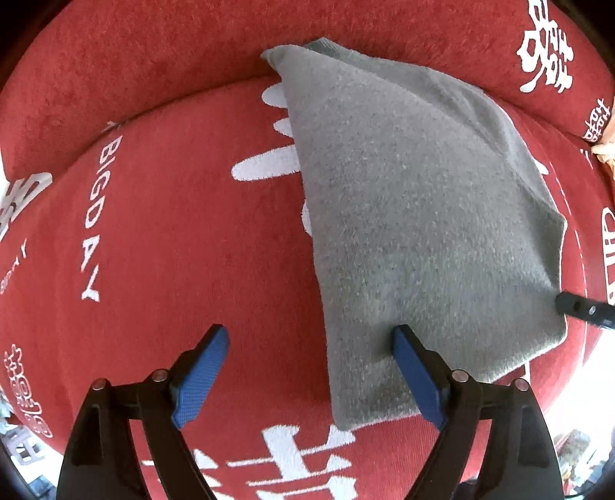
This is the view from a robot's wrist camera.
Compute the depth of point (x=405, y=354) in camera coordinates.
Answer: Approx. 95 mm
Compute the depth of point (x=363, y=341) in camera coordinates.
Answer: Approx. 109 mm
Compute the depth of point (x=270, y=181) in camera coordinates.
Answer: Approx. 164 mm
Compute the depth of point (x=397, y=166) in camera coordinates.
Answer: Approx. 117 mm
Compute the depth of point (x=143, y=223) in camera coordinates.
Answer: Approx. 159 mm
